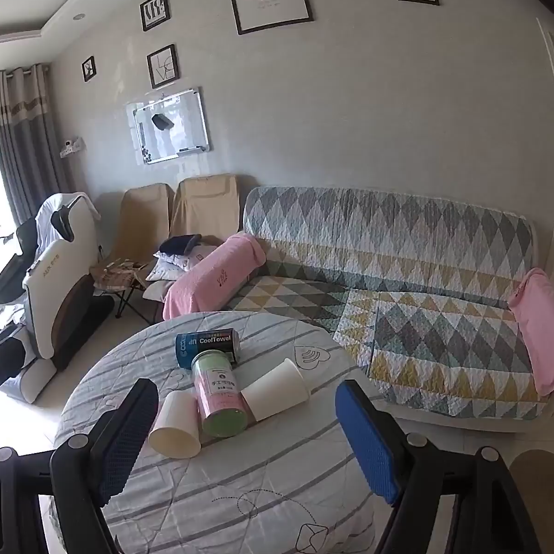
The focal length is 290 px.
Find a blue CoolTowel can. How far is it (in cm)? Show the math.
Position in the image: (223, 340)
Endpoints: (176, 352), (238, 345)
Span in the image = √((238 − 176)² + (352 − 345)²) = 62 px
Real span ≈ 11.5 cm
Distance from the camera = focal length × real span ÷ span in the image = 290 × 11.5 ÷ 62 = 53.8 cm
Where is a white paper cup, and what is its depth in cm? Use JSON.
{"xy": [174, 434], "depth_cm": 35.2}
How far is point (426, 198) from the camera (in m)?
1.119
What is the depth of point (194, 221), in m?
1.791
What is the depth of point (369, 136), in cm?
113.6
